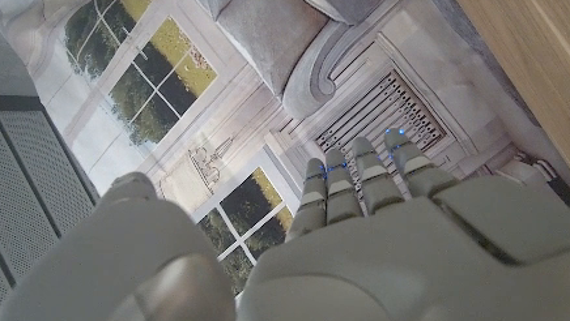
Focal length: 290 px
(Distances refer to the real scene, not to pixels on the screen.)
- I want to know how far the point at (152,60) is from the point at (434,145). No need to be exact.
- about 58 cm
- I want to know how far the point at (347,52) is from the point at (127,4). No need to be exact.
- about 47 cm
- I want to know how far the point at (258,59) is from the point at (307,52). No need to be exact.
- about 10 cm
- Is the point at (307,52) at less than 90 cm from the camera?
- yes
- What's the camera-distance offset of the point at (67,106) beyond the point at (152,60)? No need to be exact.
- about 10 cm
- Estimate how far from the lens the point at (434,145) is. No need to be exact.
- about 49 cm
- what depth is the point at (347,52) at
No need to be exact.
- about 51 cm
